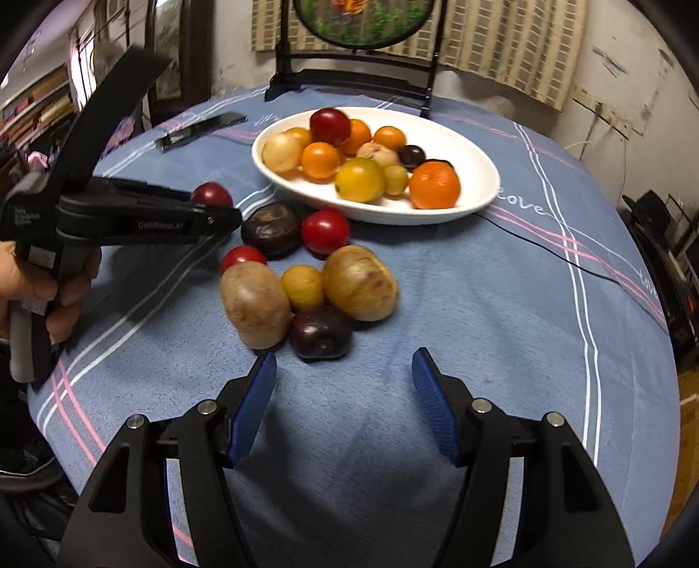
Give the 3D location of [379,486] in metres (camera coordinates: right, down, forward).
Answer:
(0.015, 0.092, 0.097)

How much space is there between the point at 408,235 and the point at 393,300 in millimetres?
80

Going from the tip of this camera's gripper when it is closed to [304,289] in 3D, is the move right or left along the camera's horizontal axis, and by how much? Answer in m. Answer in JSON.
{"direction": "left", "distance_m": 0.023}

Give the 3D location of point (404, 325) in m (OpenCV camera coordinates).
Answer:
(0.034, 0.023, 0.152)

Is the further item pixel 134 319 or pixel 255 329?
pixel 134 319

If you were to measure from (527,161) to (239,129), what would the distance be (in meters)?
0.462

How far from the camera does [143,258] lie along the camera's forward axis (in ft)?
0.568

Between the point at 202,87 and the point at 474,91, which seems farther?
the point at 202,87

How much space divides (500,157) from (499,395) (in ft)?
1.171

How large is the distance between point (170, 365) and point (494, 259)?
23.9 centimetres

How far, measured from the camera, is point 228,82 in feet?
3.796

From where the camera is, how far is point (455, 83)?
0.818 metres

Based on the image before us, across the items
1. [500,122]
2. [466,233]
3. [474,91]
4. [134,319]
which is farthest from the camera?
[474,91]

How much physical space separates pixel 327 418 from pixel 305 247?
0.384 feet

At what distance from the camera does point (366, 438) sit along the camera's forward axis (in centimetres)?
11.3

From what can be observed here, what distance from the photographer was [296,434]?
0.112 meters

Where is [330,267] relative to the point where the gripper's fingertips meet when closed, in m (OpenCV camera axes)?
(-0.009, -0.045, 0.008)

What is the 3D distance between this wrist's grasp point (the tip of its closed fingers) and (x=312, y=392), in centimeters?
2.5

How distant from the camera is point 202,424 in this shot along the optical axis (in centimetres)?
6.4

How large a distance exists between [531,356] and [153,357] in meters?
0.234

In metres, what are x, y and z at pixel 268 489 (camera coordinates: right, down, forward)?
(-0.035, 0.093, 0.093)

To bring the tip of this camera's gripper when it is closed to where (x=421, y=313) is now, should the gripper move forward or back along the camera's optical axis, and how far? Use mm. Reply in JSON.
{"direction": "forward", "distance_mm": 28}

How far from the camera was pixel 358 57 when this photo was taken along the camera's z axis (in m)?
0.413

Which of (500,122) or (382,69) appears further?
(382,69)

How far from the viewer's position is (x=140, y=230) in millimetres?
100

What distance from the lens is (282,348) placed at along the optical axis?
0.140 meters

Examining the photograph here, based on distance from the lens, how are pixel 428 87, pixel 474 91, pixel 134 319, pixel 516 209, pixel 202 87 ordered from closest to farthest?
pixel 134 319, pixel 516 209, pixel 428 87, pixel 474 91, pixel 202 87
